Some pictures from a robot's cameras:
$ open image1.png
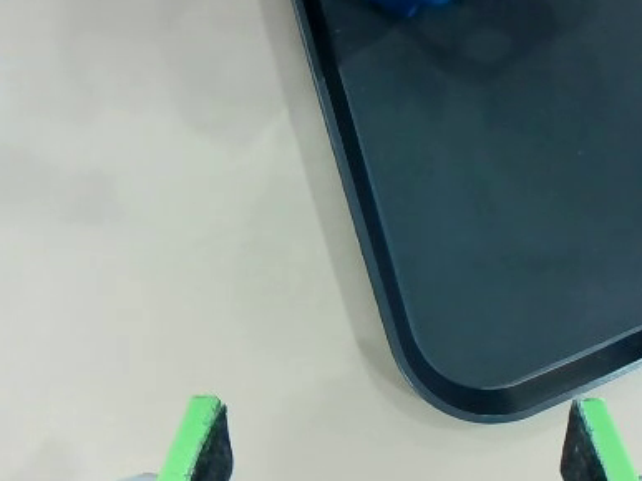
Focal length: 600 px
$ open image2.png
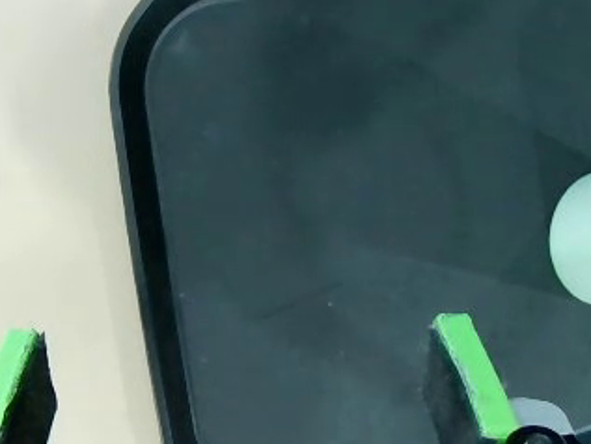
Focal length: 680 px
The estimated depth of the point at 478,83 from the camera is 30.8 centimeters.
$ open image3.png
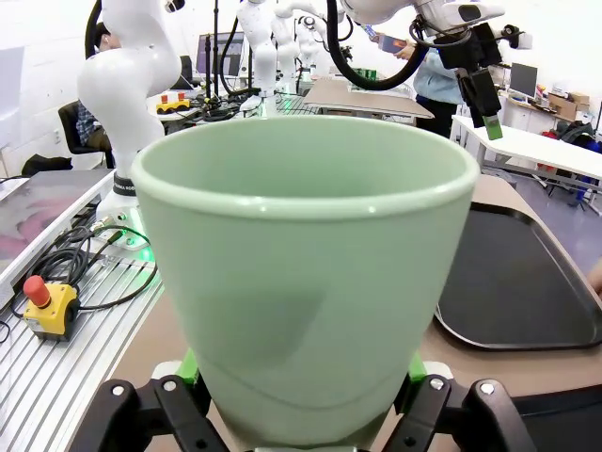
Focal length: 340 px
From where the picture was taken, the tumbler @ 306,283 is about 5.5 centimeters away.
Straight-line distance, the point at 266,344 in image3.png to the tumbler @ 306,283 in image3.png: 1.8 centimeters.
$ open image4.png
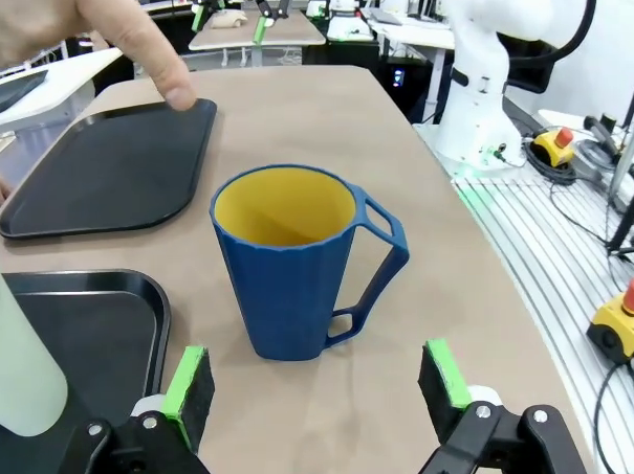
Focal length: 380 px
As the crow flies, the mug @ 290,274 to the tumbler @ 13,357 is 16.8 centimeters.
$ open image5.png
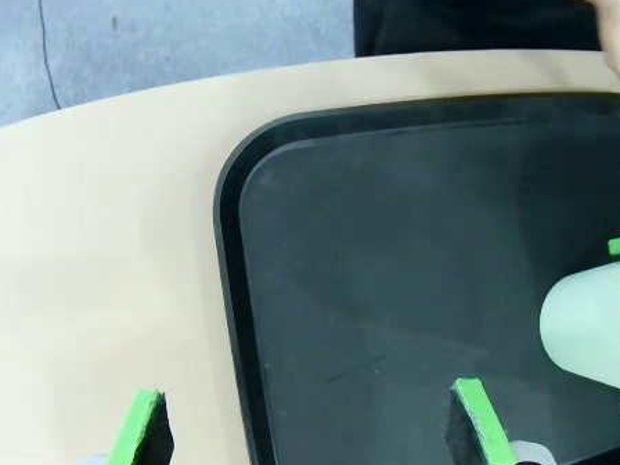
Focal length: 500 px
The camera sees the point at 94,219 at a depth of 29.9 centimeters.
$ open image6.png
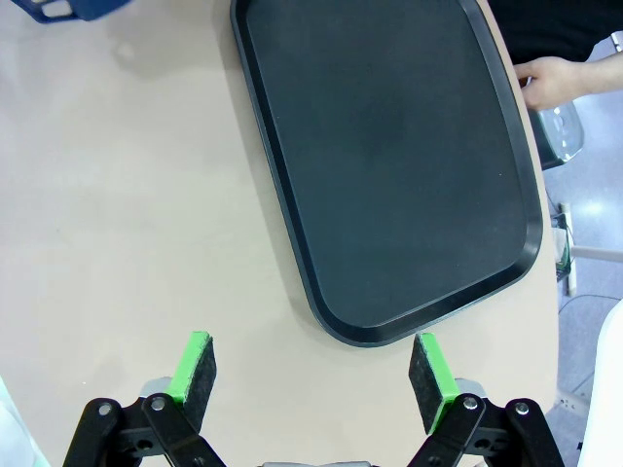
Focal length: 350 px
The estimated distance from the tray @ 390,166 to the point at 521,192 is 16.2 centimeters.
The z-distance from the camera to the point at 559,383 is 155.5 centimeters.
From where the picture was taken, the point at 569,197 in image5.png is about 31.0 centimeters away.
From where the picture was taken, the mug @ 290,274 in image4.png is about 18.1 centimeters away.
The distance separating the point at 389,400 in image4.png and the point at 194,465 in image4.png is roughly 18.2 centimeters.
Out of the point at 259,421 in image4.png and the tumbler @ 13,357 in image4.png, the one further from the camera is the point at 259,421 in image4.png.
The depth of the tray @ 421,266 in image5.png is 29.9 centimeters.
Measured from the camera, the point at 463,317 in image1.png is 27.7 centimeters away.
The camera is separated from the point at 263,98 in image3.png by 157.1 centimeters.
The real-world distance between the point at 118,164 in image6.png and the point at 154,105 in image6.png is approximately 5.4 centimeters.
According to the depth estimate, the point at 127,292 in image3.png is 54.8 centimeters from the camera.
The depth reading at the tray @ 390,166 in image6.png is 28.6 centimeters.
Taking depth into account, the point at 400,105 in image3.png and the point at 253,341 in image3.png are 165.2 centimeters apart.
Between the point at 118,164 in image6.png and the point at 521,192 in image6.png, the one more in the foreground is the point at 118,164 in image6.png.
